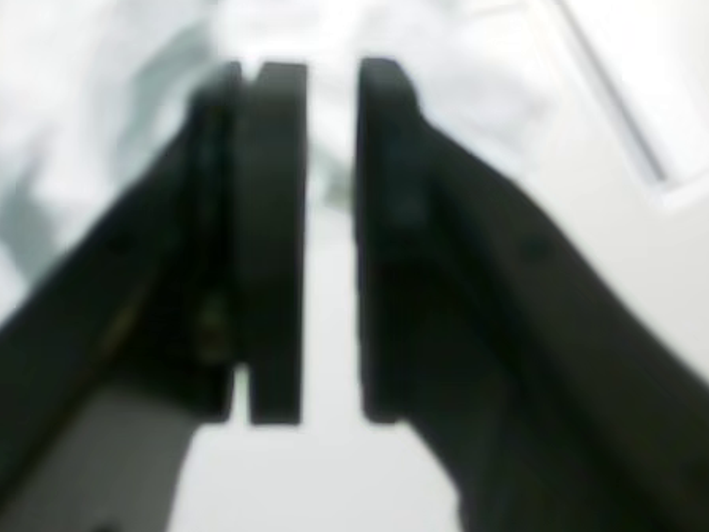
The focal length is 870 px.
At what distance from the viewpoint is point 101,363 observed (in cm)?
7.1

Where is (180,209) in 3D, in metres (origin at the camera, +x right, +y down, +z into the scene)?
(-0.018, -0.006, 0.090)

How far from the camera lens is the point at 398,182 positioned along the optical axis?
3.72 inches

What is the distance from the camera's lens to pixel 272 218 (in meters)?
0.09

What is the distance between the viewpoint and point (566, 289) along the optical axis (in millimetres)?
78

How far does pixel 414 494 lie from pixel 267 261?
204 mm

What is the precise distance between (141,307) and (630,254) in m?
0.33

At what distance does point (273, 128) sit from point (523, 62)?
1.006ft

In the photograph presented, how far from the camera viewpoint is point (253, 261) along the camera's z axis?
0.09 meters

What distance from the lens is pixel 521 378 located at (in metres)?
0.07

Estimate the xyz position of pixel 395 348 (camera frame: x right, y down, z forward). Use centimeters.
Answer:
(0.4, 0.9, 10.0)

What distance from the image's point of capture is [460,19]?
1.182 feet

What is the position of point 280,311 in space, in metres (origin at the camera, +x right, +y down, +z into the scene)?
(-0.008, 0.005, 0.097)

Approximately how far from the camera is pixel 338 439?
0.897 ft

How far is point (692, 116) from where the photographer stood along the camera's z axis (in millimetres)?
435

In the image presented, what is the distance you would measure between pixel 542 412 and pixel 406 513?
0.22 m
